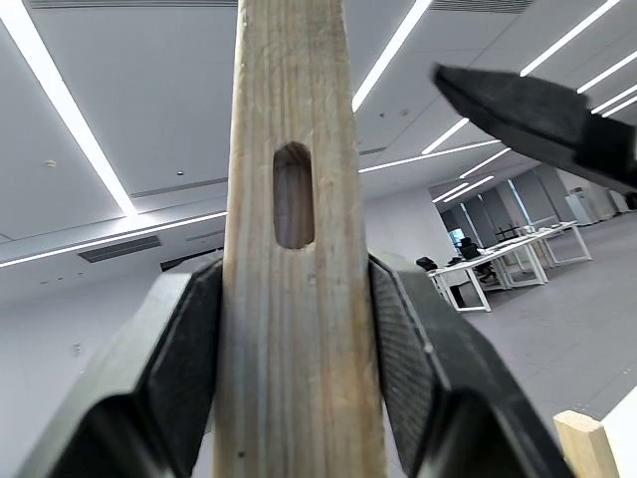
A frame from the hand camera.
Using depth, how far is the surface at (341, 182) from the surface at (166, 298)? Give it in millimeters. Estimated: 57 millimeters.
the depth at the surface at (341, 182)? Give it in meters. Depth: 0.092 meters.
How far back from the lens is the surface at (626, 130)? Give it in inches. That's 4.8 inches.
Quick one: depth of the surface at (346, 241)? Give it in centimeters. It's about 8.6 centimeters away.
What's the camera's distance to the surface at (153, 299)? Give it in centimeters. It's 6.6 centimeters away.
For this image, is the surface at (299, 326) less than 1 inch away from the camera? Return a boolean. false
